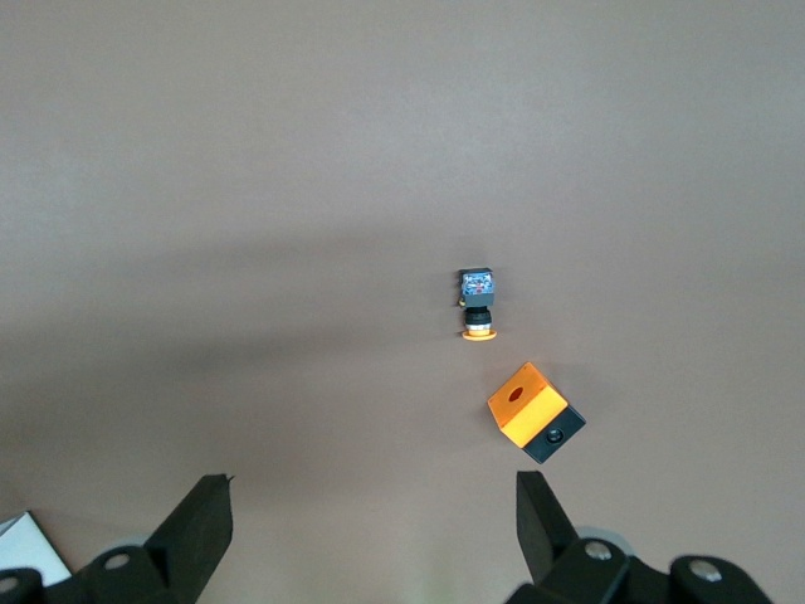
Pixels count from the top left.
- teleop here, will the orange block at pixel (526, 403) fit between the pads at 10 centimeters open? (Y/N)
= Y
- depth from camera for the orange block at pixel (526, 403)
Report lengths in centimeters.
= 52.2
